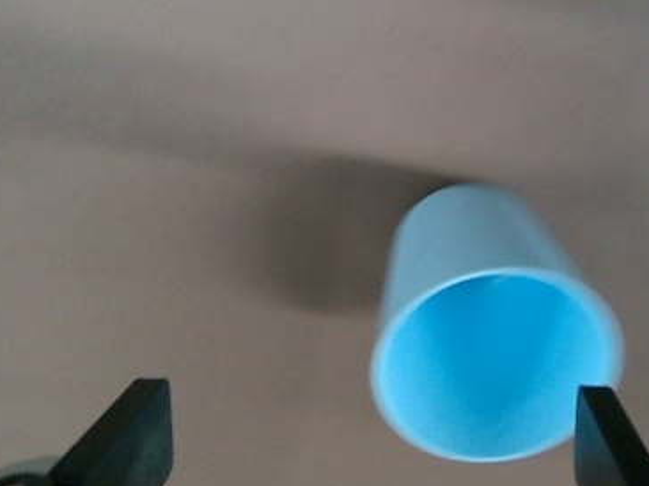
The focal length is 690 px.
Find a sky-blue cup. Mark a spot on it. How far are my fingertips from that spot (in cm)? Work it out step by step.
Where the fingertips would meet: pixel (375, 421), depth ≈ 16.4 cm
Sky-blue cup: pixel (493, 332), depth ≈ 28.2 cm
Ahead = object depth − fingertip depth = 28.2 − 16.4 = 11.8 cm
Right of the fingertips ≈ 4.1 cm
Down from the fingertips ≈ 0.8 cm
Distance = √(ahead² + right² + down²) = √(11.8² + 4.1² + 0.8²) = 12.5 cm
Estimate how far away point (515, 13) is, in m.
0.26
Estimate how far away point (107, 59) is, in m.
0.26
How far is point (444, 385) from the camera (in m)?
0.26
